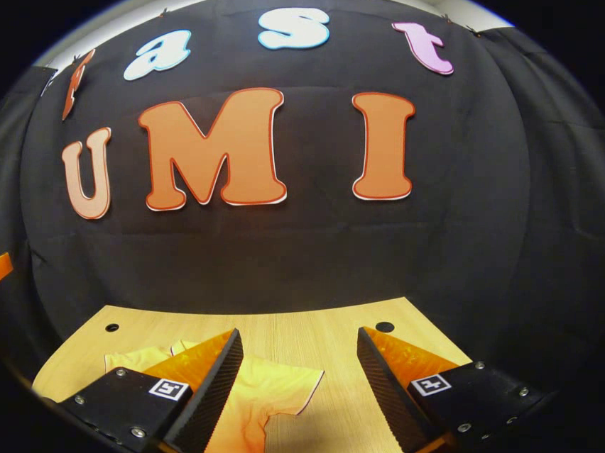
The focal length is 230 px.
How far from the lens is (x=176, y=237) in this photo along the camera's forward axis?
52.3cm

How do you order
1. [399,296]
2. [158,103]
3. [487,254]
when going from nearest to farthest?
[158,103]
[487,254]
[399,296]

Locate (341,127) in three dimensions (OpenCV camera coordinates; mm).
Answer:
(92, -258, 473)

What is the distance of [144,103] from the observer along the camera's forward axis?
39.4 centimetres

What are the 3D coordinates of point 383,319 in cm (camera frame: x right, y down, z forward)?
(22.3, 28.2, 53.9)

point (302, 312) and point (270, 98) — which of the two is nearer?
point (270, 98)

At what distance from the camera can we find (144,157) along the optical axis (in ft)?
1.451

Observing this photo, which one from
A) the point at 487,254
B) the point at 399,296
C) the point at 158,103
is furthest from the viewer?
the point at 399,296

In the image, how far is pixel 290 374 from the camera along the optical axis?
1.198 feet

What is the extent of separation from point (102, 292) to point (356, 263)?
873 mm

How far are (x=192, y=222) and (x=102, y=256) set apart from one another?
37.5cm

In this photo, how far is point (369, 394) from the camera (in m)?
0.285

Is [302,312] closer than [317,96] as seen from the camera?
No

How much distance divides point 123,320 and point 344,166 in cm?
84.8

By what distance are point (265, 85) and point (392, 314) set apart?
2.429ft

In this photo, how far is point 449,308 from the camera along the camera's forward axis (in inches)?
23.71

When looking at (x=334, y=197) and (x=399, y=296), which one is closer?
(x=334, y=197)

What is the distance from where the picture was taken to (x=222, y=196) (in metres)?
0.497

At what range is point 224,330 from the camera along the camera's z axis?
1.766ft

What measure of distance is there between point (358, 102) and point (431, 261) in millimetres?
548

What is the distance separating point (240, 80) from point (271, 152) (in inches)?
8.92

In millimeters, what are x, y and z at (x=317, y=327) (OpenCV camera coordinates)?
(42, 298, 541)

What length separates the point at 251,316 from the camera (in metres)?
0.611
